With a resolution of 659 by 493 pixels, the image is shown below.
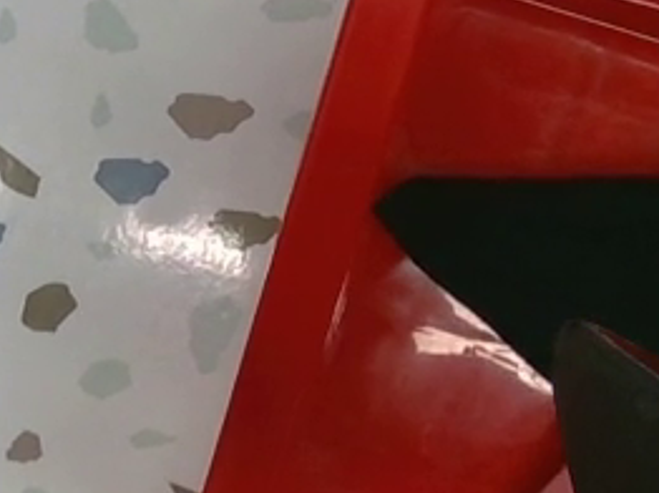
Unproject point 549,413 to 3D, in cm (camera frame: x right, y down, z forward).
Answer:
(5.8, 4.4, 26.7)

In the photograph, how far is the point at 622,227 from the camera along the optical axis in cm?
24.1

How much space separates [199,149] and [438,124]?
0.06 m

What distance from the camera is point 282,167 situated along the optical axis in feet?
0.83

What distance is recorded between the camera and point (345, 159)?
17.3cm

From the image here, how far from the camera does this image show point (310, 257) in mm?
177

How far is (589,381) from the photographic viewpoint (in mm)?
135

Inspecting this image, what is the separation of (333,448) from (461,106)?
0.10 metres

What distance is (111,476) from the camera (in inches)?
10.76

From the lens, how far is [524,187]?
0.24 meters

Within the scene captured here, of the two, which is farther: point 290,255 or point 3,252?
point 3,252

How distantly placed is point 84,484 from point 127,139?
0.321 ft

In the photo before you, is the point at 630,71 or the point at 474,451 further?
the point at 474,451

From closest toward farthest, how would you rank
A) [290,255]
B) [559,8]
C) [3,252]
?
[290,255]
[559,8]
[3,252]

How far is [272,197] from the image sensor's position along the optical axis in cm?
25.5

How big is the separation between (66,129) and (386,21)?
11.2 centimetres

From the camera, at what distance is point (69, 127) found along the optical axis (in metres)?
0.25

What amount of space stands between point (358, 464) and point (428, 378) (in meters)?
0.03

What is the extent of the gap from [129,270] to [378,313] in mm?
66

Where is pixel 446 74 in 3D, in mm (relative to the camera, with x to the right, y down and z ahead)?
(28, -42, 243)

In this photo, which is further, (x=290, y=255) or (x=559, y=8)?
(x=559, y=8)

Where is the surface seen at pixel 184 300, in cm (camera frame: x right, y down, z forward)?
(-3.8, 1.4, 26.1)

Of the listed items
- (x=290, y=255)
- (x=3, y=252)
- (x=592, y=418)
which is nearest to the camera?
(x=592, y=418)
